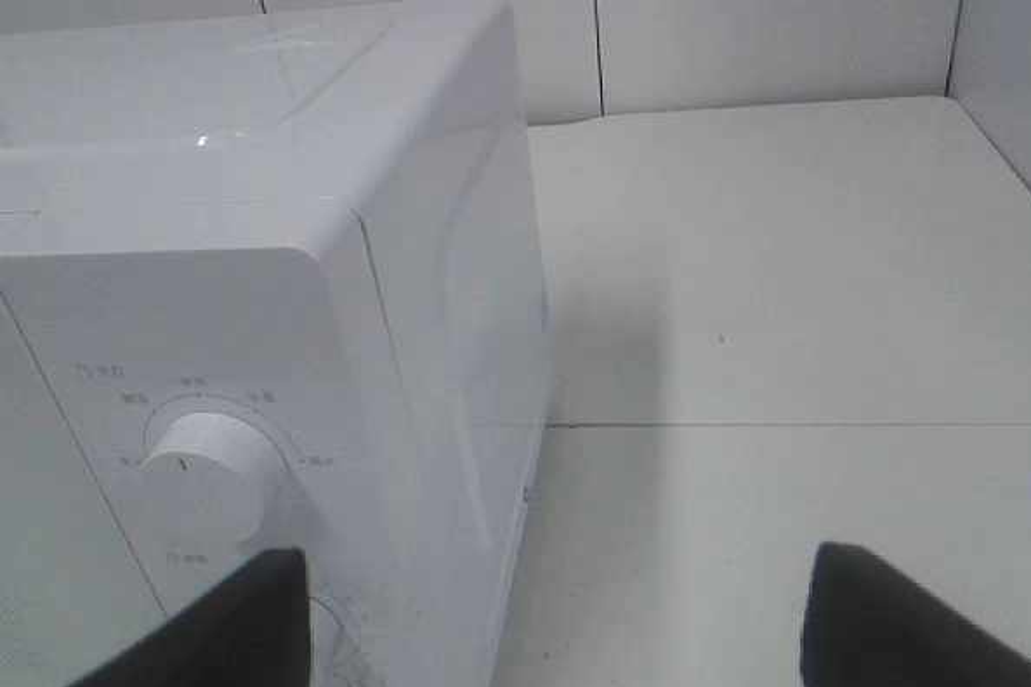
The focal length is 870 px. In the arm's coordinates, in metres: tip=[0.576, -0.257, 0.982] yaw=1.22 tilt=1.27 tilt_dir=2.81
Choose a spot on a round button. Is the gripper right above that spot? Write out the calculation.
Round button: at (214, 472)
Where the gripper would land: below the picture
Error right in the picture: about -0.098 m
Error up in the picture: about 0.102 m
Picture right, in the arm's axes = (cos(yaw), sin(yaw)) = (cos(1.22), sin(1.22)) = (0.344, 0.939)
Picture up, in the arm's axes = (-sin(yaw), cos(yaw)) = (-0.939, 0.344)
Move = error right * picture right + error up * picture up = -0.098 * (0.344, 0.939) + 0.102 * (-0.939, 0.344) = (-0.129, -0.057) m
Goal = tip + move = (0.576, -0.257) + (-0.129, -0.057) = (0.447, -0.314) m
Distance to move = sqrt((-0.129)^2 + (-0.057)^2) = 0.141 m
Lined up (within 0.02 m)? 0.141 >= 0.02, so no
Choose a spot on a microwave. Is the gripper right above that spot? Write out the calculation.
Microwave: at (275, 311)
Where the gripper would land: below the picture
Error right in the picture: about -0.075 m
Error up in the picture: about 0.120 m
Picture right, in the arm's axes = (cos(yaw), sin(yaw)) = (cos(1.22), sin(1.22)) = (0.344, 0.939)
Picture up, in the arm's axes = (-sin(yaw), cos(yaw)) = (-0.939, 0.344)
Move = error right * picture right + error up * picture up = -0.075 * (0.344, 0.939) + 0.120 * (-0.939, 0.344) = (-0.138, -0.029) m
Goal = tip + move = (0.576, -0.257) + (-0.138, -0.029) = (0.438, -0.286) m
Distance to move = sqrt((-0.138)^2 + (-0.029)^2) = 0.141 m
Lined up (within 0.02 m)? 0.141 >= 0.02, so no
